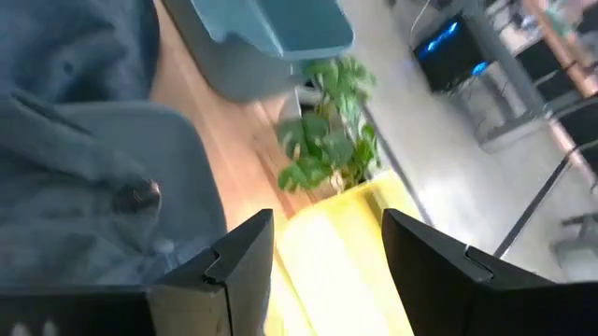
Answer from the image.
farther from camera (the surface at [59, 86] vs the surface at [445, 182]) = the surface at [445, 182]
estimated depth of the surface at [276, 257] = 35.4 centimeters
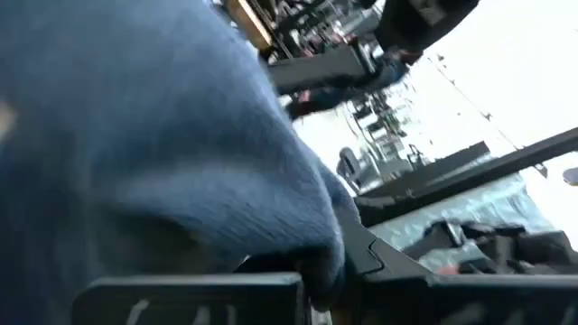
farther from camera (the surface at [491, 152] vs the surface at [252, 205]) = the surface at [491, 152]
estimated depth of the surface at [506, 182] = 227.0 centimeters
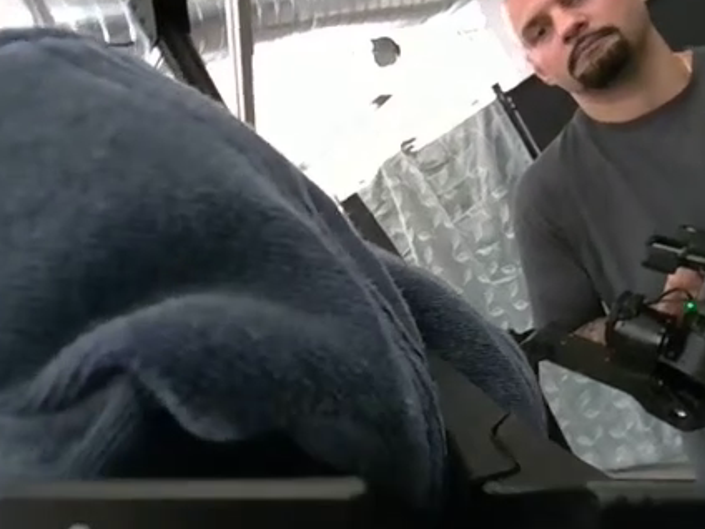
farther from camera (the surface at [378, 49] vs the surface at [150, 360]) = the surface at [378, 49]
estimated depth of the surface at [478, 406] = 7.7 centimeters
